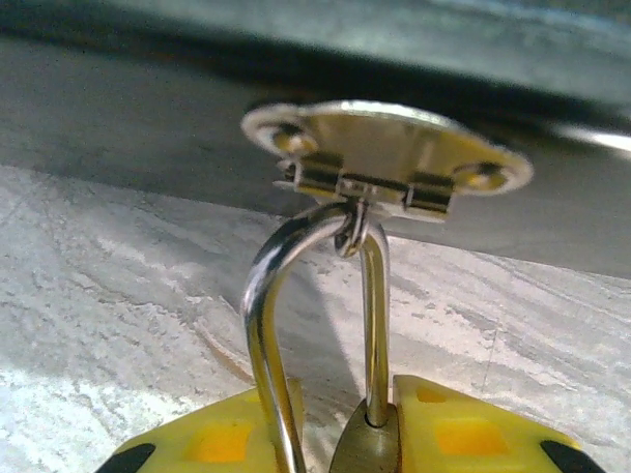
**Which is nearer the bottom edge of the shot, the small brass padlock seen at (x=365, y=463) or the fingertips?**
the small brass padlock seen at (x=365, y=463)

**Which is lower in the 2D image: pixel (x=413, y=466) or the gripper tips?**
pixel (x=413, y=466)

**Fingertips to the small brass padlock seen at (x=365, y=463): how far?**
1.5 cm

